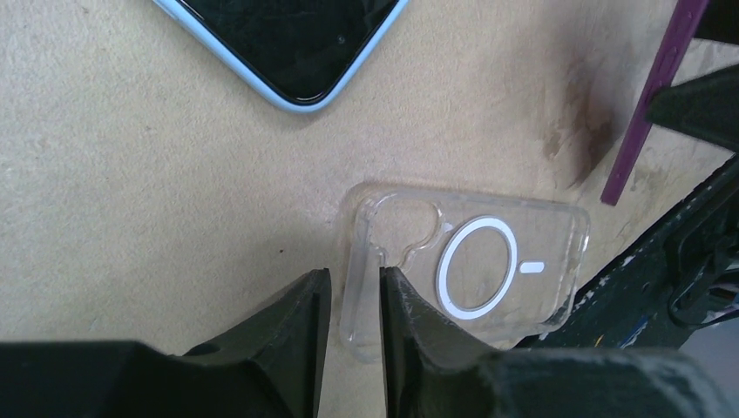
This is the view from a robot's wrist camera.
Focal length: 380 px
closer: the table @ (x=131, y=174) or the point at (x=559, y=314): table @ (x=131, y=174)
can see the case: Yes
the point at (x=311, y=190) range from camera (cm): 14
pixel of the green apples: No green apples visible
